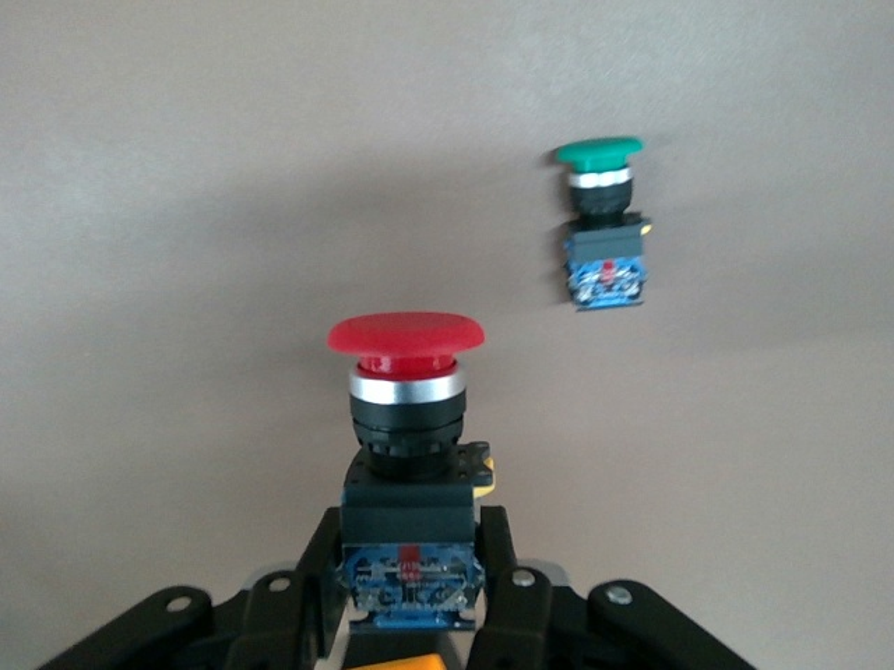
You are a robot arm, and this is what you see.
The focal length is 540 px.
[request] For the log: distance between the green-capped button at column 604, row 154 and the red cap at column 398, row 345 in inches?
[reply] 6.3
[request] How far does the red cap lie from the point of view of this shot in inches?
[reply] 5.2
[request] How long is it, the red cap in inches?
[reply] 1.5
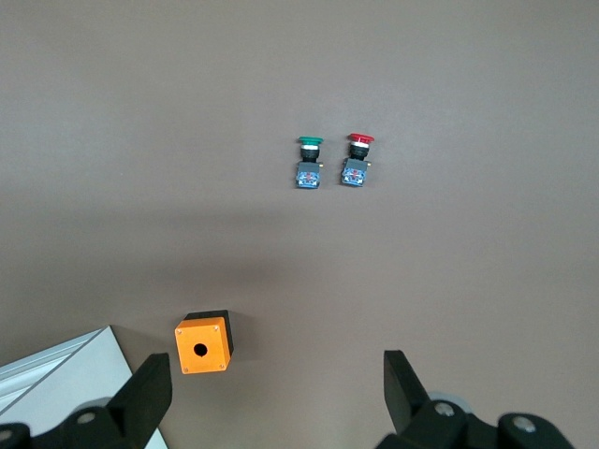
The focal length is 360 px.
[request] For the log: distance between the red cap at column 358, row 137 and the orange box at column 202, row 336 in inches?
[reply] 15.4
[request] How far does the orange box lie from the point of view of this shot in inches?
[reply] 22.2
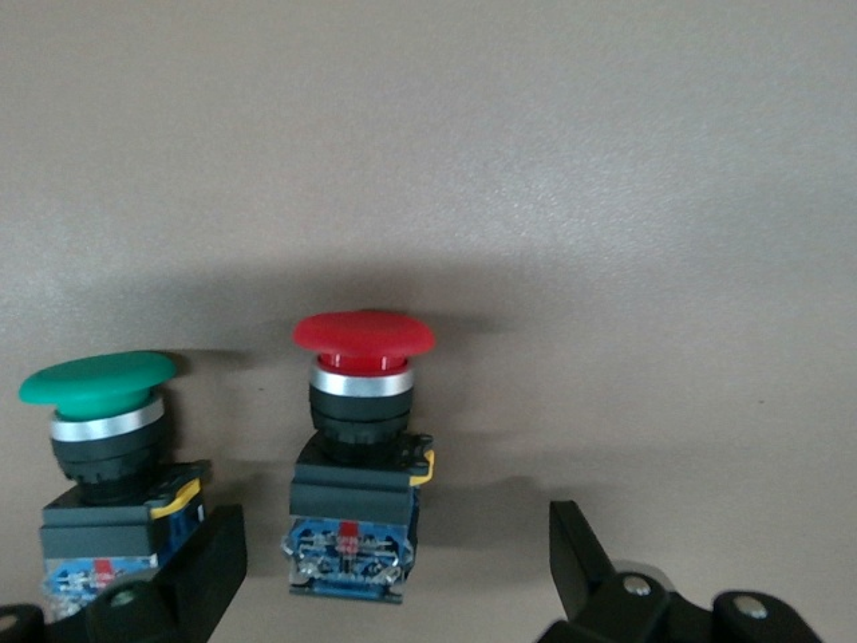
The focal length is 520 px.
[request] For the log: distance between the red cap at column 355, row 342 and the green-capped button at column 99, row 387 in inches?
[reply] 2.9
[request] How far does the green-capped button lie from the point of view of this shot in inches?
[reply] 5.6
